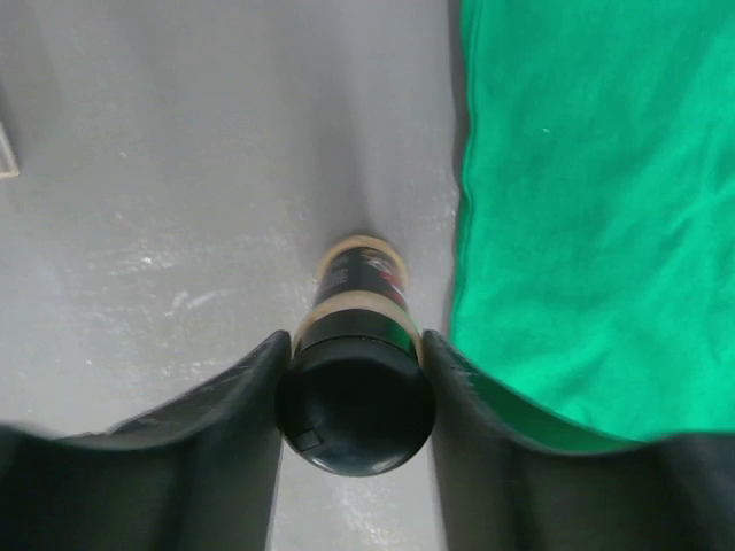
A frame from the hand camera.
Give me the depth of pixel [159, 286]. 8 inches
distance camera pixel [408, 101] 7 inches
How far is pixel [32, 69] from pixel [159, 286]? 4 inches
Need depth of pixel [369, 442] from the camera. 4 inches
which one closer to camera, pixel [225, 484] or pixel [64, 168]? pixel [225, 484]
What's the camera's distance to pixel [732, 180]? 7 inches
Has pixel [32, 69] got more than 4 inches of space between it and the camera? yes
